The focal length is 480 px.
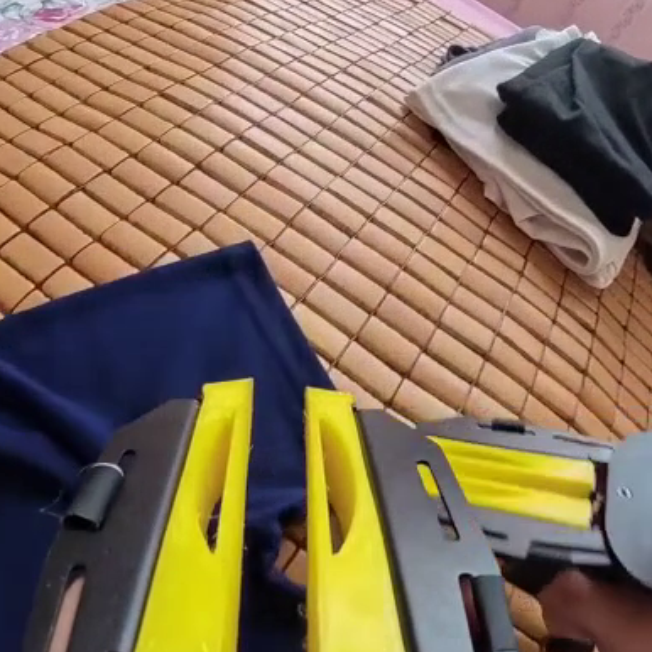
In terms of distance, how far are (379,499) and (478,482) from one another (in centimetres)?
10.1

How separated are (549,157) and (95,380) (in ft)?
1.284

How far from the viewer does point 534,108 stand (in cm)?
37.3

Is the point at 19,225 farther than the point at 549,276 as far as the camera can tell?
No

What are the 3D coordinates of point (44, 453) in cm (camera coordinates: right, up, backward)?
(-12.7, -5.5, -18.5)

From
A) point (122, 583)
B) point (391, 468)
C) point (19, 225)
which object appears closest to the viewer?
point (122, 583)

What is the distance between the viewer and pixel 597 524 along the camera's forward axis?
150 millimetres

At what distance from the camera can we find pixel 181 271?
0.264m

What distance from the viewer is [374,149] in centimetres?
38.6

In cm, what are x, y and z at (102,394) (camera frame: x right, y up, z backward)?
(-11.1, -3.2, -21.7)

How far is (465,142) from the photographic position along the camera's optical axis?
39.3 centimetres

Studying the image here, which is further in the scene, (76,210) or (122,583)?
(76,210)

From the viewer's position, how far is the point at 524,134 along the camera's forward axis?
38.9 centimetres

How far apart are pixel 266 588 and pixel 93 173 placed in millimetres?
273

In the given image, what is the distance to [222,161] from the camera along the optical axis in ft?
1.071

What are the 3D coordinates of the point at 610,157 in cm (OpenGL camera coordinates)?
(23.8, 14.4, -35.1)

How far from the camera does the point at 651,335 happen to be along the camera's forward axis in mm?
393

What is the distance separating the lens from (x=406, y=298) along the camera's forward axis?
1.024 feet

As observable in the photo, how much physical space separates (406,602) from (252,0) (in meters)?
0.598

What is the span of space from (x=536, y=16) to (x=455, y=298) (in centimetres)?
123.2

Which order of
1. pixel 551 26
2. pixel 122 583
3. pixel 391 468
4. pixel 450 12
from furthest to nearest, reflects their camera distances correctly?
pixel 551 26
pixel 450 12
pixel 391 468
pixel 122 583

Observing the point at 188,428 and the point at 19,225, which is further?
the point at 19,225

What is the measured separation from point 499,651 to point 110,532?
68mm
